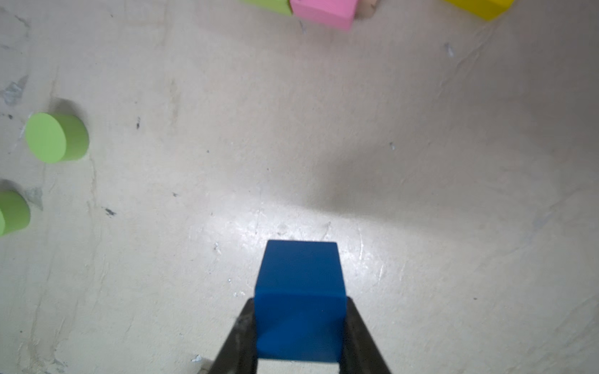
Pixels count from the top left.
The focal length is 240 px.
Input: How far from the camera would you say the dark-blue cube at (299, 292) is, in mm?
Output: 79
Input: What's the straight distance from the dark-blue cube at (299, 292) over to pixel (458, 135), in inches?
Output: 4.7
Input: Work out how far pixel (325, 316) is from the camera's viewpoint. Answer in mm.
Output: 80
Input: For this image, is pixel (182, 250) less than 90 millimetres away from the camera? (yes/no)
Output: no
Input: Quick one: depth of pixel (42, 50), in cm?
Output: 15.5
